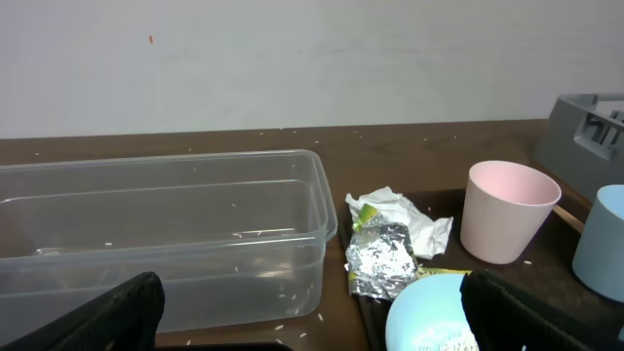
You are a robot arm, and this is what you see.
Does the TCP fall short of the light-blue cup @ (599,256) after 20 centimetres along its heading? (yes/no)

No

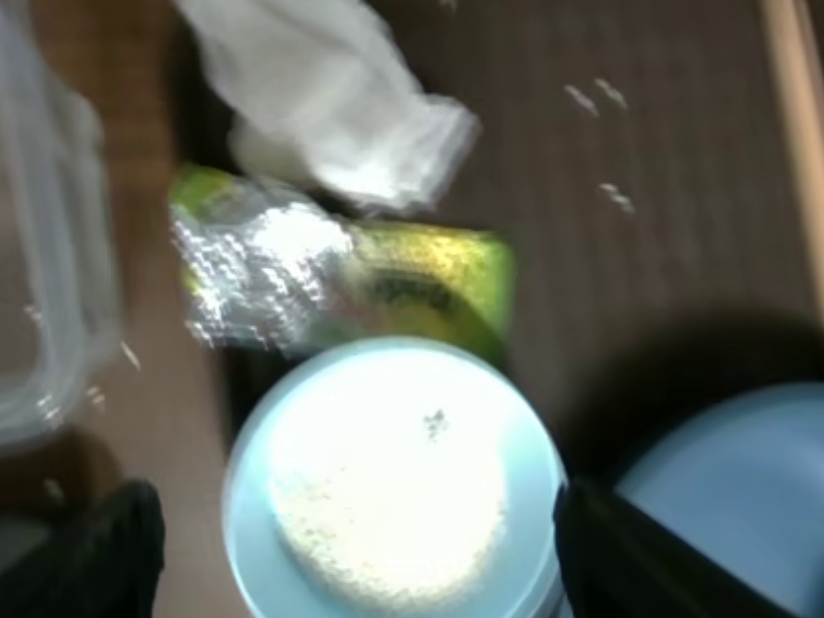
Does the TCP fall short of the white tissue after 8 centimetres along its heading? (yes/no)

Yes

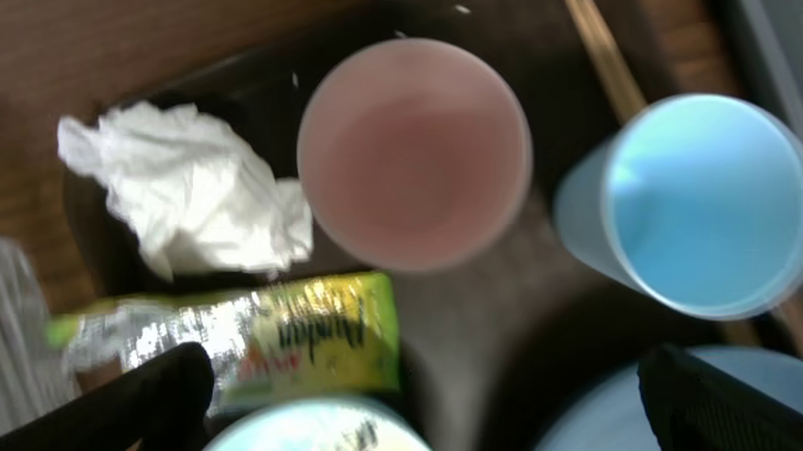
Does the TCP fall short of the light-blue cup @ (688,202) after 30 centimetres along its heading? (yes/no)

No

